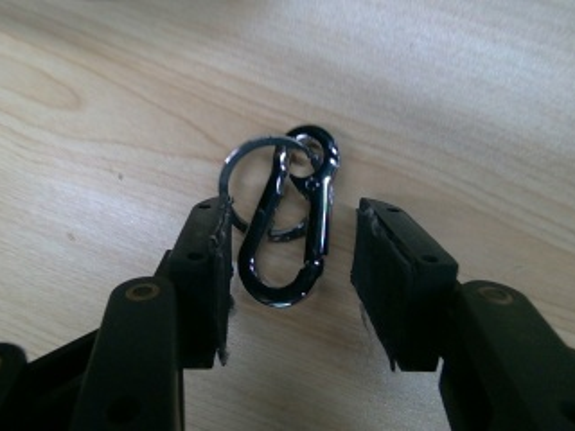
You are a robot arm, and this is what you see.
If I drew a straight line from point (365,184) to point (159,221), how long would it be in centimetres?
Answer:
6.1
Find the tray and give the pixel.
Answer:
no tray in view
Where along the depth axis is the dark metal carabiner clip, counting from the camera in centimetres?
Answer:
11.3
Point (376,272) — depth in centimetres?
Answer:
8.5
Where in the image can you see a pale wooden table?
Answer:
(17,117)
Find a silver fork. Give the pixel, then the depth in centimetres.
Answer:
not found
